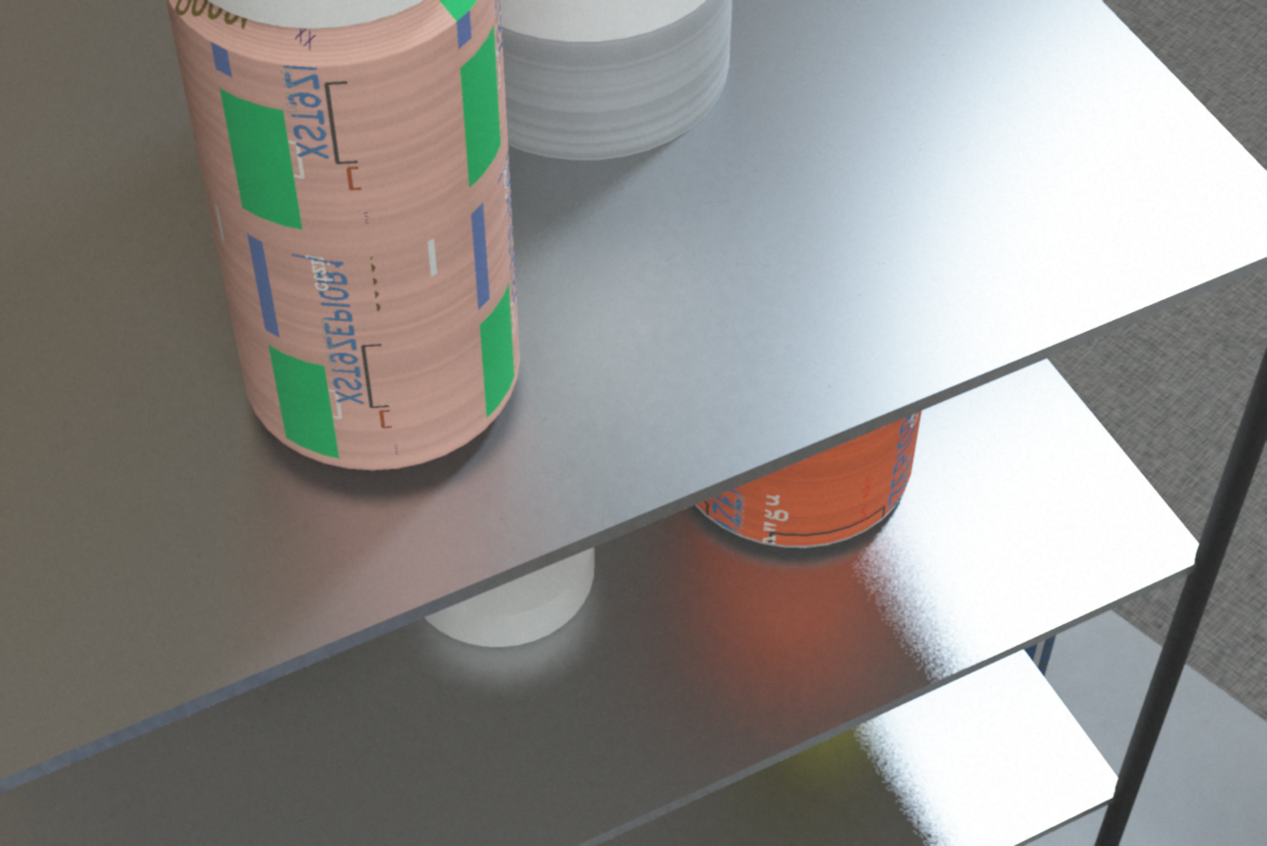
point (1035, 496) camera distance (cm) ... 68
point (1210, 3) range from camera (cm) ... 216
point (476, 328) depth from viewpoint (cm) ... 48
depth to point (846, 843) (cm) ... 76
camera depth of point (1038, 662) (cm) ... 95
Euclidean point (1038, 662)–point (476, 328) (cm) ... 52
